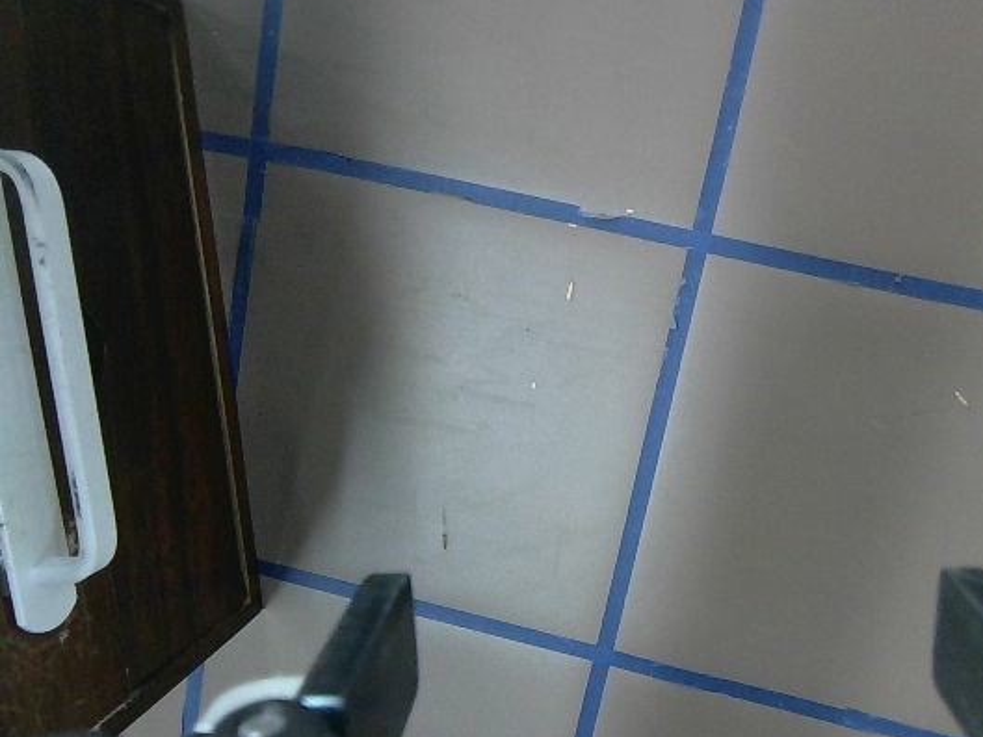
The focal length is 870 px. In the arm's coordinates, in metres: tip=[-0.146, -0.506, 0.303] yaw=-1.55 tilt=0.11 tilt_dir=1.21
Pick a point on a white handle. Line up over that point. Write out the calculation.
White handle: pixel (43, 576)
Going straight down, the gripper lands at: (701, 363)
Gap right in the picture ≈ -0.243 m
Gap up in the picture ≈ -0.059 m
Picture right, in the arm's axes = (cos(yaw), sin(yaw)) = (cos(-1.55), sin(-1.55)) = (0.021, -1.000)
Picture up, in the arm's axes = (-sin(yaw), cos(yaw)) = (1.000, 0.021)
Move = gap right × picture right + gap up × picture up = -0.243 × (0.021, -1.000) + (-0.059) × (1.000, 0.021) = (-0.064, 0.242) m
New position = tip + move = (-0.146, -0.506) + (-0.064, 0.242) = (-0.210, -0.264) m
Length of the move = √((-0.064)² + 0.242²) = 0.250 m
Lined up before moving (within 0.02 m)? 0.250 ≥ 0.02, so no
